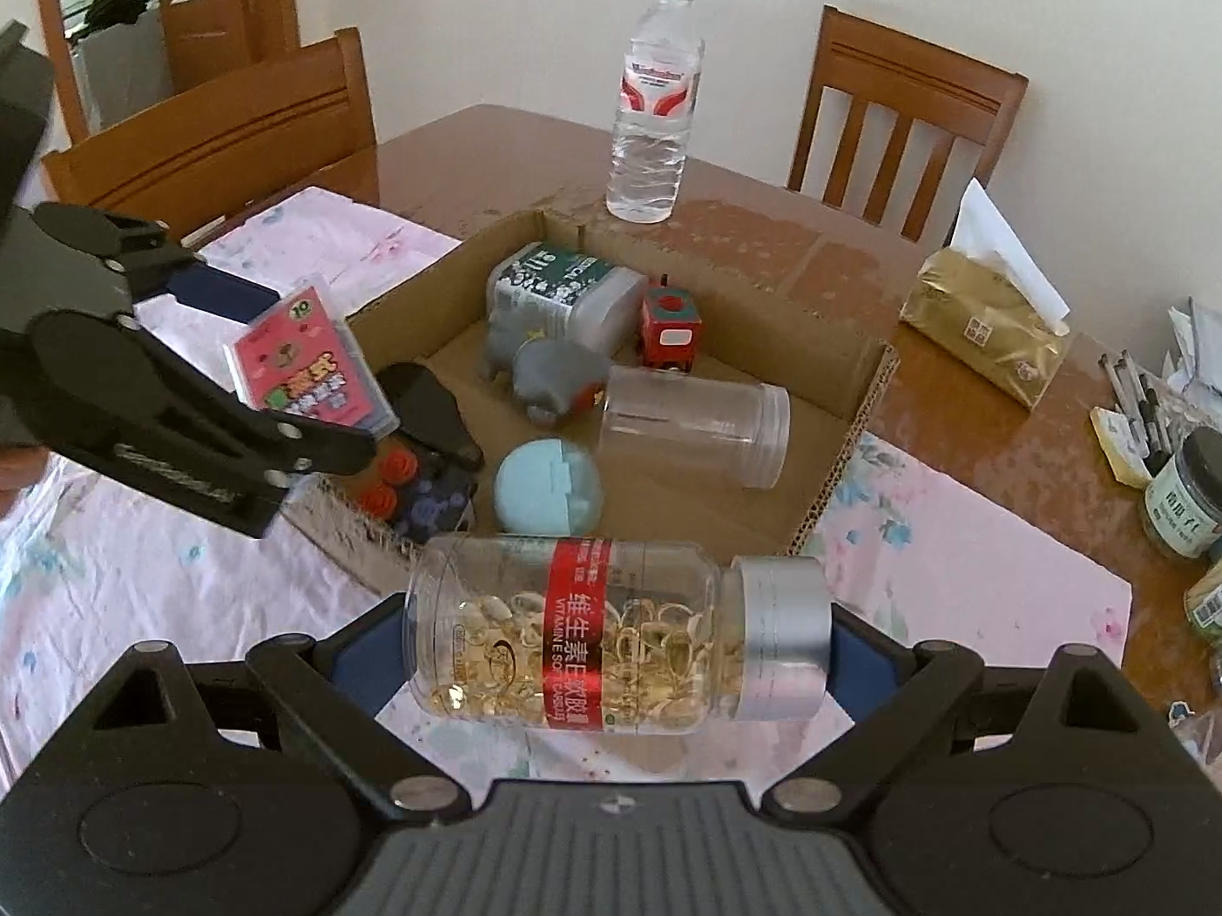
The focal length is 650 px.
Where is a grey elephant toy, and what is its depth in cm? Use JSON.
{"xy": [559, 379], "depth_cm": 32.3}
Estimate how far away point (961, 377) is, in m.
0.44
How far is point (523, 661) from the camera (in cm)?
11.8
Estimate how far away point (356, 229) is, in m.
0.49
